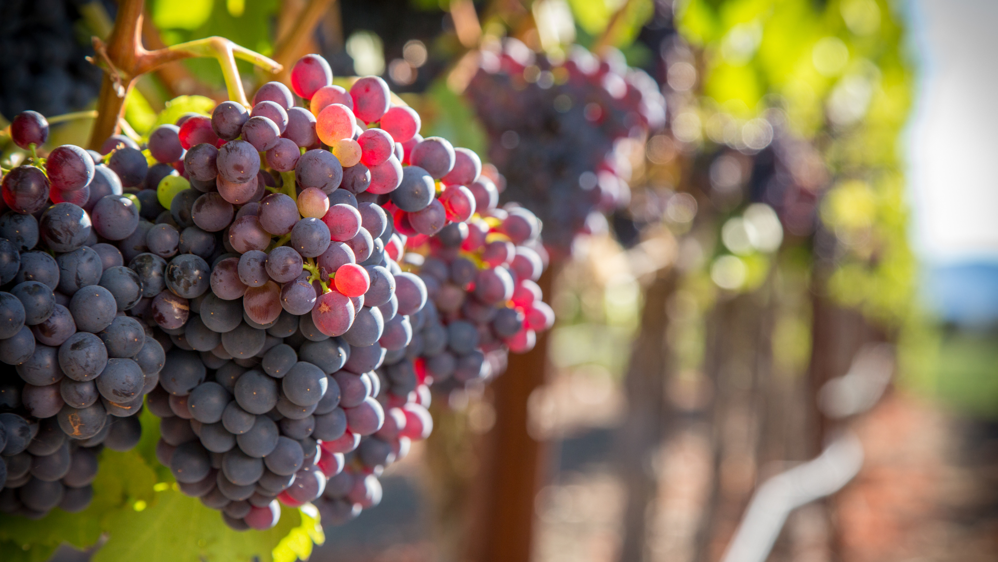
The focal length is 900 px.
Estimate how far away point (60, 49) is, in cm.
54.6
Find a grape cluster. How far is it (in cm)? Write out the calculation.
Position in the image: (564, 130)
Edges: (516, 40), (596, 228)
Span in the image = √((596 − 516)² + (228 − 40)²) = 204 px
True span ≈ 16.0 cm
Distance from the camera = focal length × true span ÷ span in the image = 900 × 16.0 ÷ 204 = 70.6 cm
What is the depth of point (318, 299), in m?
0.380
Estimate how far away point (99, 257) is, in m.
0.379
